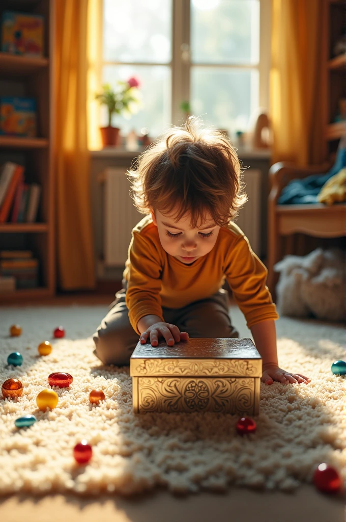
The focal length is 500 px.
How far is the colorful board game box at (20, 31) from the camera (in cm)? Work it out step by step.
Opposite edges: (22, 13), (22, 55)
Actual span ≈ 18.7 cm
Span in the image = 55 - 13 = 42 px
Depth = focal length · actual span / span in the image = 500 · 18.7 / 42 = 222.6 cm
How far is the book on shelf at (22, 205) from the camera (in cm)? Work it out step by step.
Opposite edges: (24, 184), (21, 222)
Actual span ≈ 18.0 cm
Span in the image = √((24 - 21)² + (222 - 184)²) = 38 px
Depth = focal length · actual span / span in the image = 500 · 18.0 / 38 = 236.8 cm
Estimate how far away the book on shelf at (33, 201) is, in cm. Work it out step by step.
Opposite edges: (36, 184), (30, 223)
Actual span ≈ 18.4 cm
Span in the image = √((36 - 30)² + (223 - 184)²) = 39 px
Depth = focal length · actual span / span in the image = 500 · 18.4 / 39 = 235.9 cm
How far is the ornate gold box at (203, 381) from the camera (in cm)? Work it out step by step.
Opposite edges: (129, 371), (261, 375)
Actual span ≈ 21.4 cm
Span in the image = √((261 - 129)² + (375 - 371)²) = 132 px
Depth = focal length · actual span / span in the image = 500 · 21.4 / 132 = 81.1 cm
